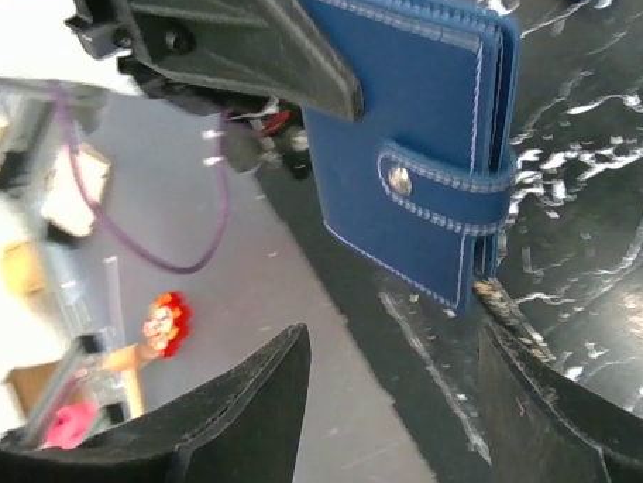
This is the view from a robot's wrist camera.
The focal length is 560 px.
> What's the distance to the small shiny metal stud at pixel [399, 177] from the camera position?
Roughly 17.0 cm
> How much left-right adjustment before the fingers are lined up with the small shiny metal stud at pixel [399, 177]?
Right by 0.2 cm
